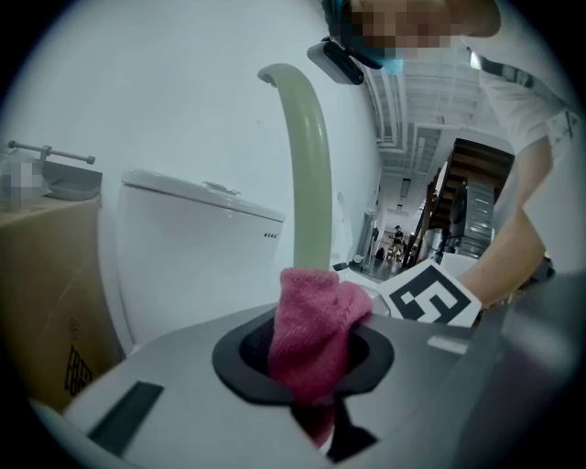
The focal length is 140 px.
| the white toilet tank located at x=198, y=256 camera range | 228 millimeters |
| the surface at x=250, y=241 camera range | 313 millimeters |
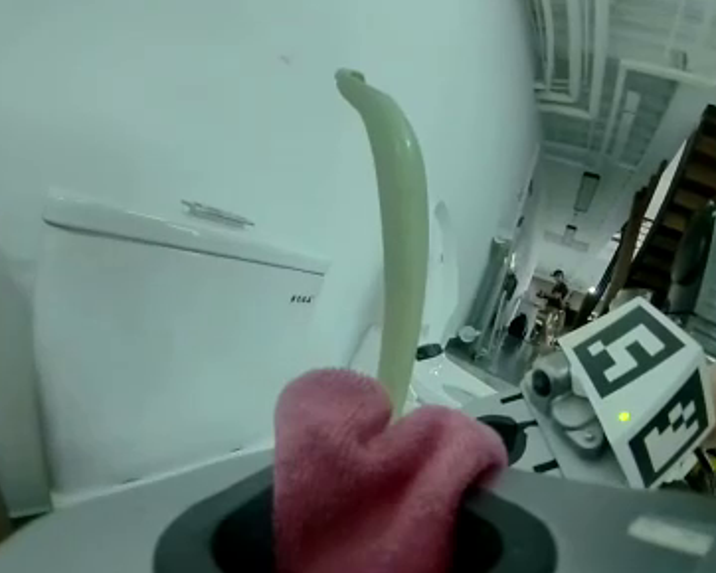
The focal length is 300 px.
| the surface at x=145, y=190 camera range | 386 millimeters |
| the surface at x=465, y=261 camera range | 1835 millimeters |
